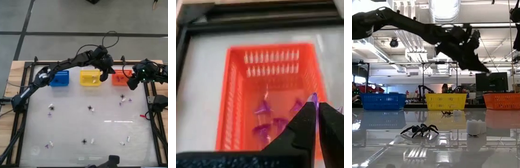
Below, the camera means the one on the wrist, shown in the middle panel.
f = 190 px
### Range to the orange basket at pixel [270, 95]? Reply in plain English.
Maybe 0.279 m.

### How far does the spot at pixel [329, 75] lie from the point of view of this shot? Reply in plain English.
Around 0.291 m.

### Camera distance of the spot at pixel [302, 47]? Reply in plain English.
0.258 m, roughly.

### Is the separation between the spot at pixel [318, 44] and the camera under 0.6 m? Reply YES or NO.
YES.

